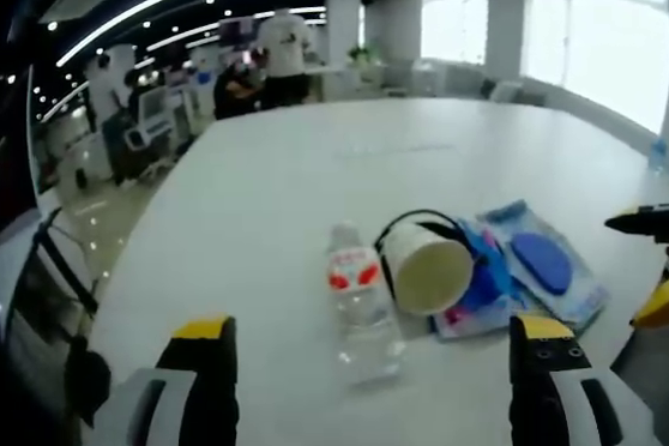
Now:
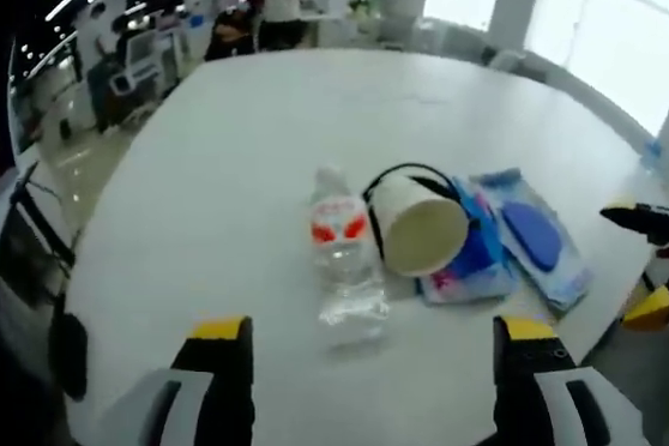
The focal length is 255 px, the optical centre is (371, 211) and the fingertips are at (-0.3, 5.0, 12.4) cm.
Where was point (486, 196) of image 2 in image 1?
[493, 231]
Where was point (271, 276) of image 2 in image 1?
[291, 322]
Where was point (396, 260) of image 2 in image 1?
[407, 301]
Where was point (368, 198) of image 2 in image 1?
[380, 247]
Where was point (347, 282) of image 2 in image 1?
[362, 324]
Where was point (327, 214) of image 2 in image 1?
[342, 264]
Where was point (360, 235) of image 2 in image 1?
[372, 281]
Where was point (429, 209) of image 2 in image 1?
[435, 251]
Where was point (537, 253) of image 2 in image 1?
[548, 279]
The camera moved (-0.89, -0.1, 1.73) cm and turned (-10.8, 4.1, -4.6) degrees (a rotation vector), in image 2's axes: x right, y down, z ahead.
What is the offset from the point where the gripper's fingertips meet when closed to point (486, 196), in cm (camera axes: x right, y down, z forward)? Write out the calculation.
Same point in image 1: (493, 231)
Lens distortion: too large to triangulate
Depth ~ 31.5 cm
Right of the camera ~ 15.3 cm
Down from the camera ~ -2.1 cm
Offset = (right, down, depth) - fingertips = (15.3, -2.1, 31.5) - (-0.3, 5.0, 12.4) = (15.6, -7.1, 19.1) cm
Between the fingers? no
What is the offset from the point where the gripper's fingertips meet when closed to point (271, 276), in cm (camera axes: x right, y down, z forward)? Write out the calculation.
Same point in image 1: (291, 322)
Lens distortion: too large to triangulate
Depth ~ 21.5 cm
Right of the camera ~ -9.1 cm
Down from the camera ~ 5.9 cm
Offset = (right, down, depth) - fingertips = (-9.1, 5.9, 21.5) - (-0.3, 5.0, 12.4) = (-8.8, 0.9, 9.1) cm
Between the fingers? no
